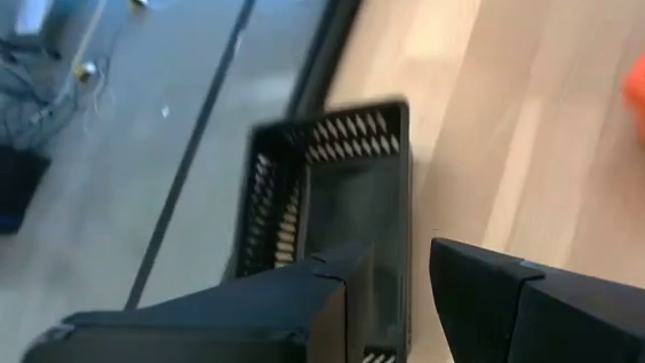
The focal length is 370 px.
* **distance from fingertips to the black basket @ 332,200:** 17.1 cm
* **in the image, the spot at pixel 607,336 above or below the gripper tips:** below
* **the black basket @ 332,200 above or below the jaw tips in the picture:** above
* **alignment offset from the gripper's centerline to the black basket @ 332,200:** 3.8 cm left / 4.5 cm down
